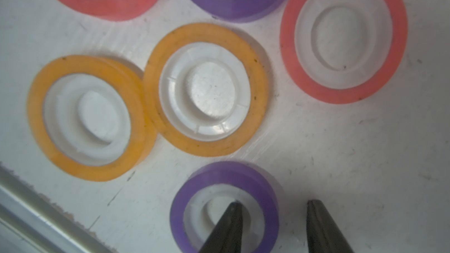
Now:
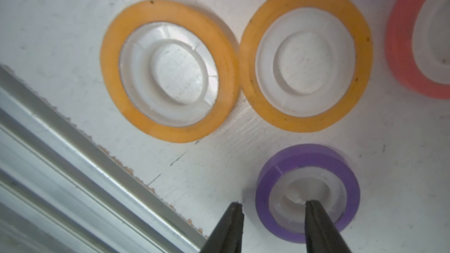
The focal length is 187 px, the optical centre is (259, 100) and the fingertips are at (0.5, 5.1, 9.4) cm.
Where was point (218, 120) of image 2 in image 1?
[136, 154]
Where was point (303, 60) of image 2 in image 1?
[212, 87]
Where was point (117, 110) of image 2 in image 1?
[46, 157]
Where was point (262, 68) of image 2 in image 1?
[169, 100]
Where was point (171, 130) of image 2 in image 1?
[96, 170]
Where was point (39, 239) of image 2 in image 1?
out of view
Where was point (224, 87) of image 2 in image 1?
[136, 122]
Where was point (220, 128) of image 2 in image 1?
[146, 162]
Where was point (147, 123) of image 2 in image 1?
[74, 166]
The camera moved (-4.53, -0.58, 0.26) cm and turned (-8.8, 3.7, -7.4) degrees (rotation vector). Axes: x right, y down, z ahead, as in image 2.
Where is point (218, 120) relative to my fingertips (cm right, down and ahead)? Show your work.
Same point in image 1: (136, 154)
Lens distortion: small
Corrected for the turn = (136, 154) rotated by (8.8, -3.7, 7.4) degrees = (117, 109)
Parallax in x = 117 - 218 = -101 px
Pixels from centre = 117 - 259 = -142 px
Depth = (focal length * move right - pixels from centre * move ahead) / parallax = (187 * (-4.53) - (-142) * 0.26) / (-101) = (-847.11 - (-36.92)) / (-101) = -810.19 / (-101) = 8.0 cm
Right of the camera = (x - centre x) * depth / focal length = (218 - 259) * 8.0 / 187 = -1.8 cm
Down from the camera = (y - centre y) * depth / focal length = (120 - 100) * 8.0 / 187 = 0.9 cm
Offset = (right, down, depth) - fingertips = (-1.8, 0.9, 8.0) - (0.5, 5.1, 9.4) = (-2.3, -4.2, -1.4) cm
If I closed now, would that point be between the fingertips? no
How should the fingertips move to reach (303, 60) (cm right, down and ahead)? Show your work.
Same point in image 1: (212, 87)
Lens distortion: small
Corrected for the turn = (212, 87) rotated by (8.8, -3.7, 7.4) degrees = (202, 50)
Parallax in x = 202 - 303 = -101 px
Pixels from centre = 202 - 259 = -57 px
Depth = (focal length * move right - pixels from centre * move ahead) / parallax = (187 * (-4.53) - (-57) * 0.26) / (-101) = (-847.11 - (-14.82)) / (-101) = -832.29 / (-101) = 8.2 cm
Right of the camera = (x - centre x) * depth / focal length = (303 - 259) * 8.2 / 187 = 1.9 cm
Down from the camera = (y - centre y) * depth / focal length = (60 - 100) * 8.2 / 187 = -1.8 cm
Offset = (right, down, depth) - fingertips = (1.9, -1.8, 8.2) - (0.5, 5.1, 9.4) = (1.4, -6.9, -1.2) cm
If I closed now, would that point be between the fingertips? no
